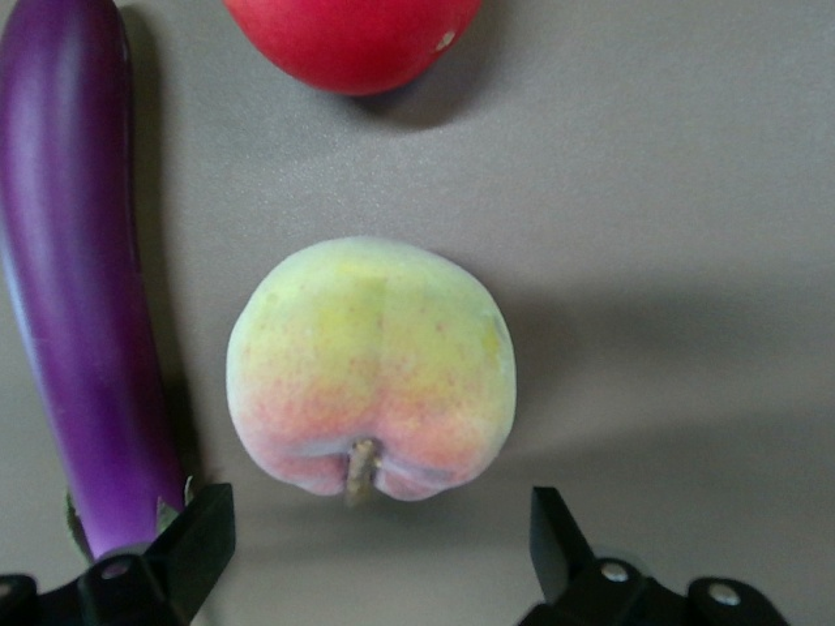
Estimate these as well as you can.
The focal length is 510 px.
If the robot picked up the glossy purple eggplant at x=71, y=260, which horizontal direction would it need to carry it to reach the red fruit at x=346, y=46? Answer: right
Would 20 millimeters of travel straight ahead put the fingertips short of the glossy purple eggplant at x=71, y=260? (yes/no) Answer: no
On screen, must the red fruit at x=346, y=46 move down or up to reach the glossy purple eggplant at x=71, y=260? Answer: down
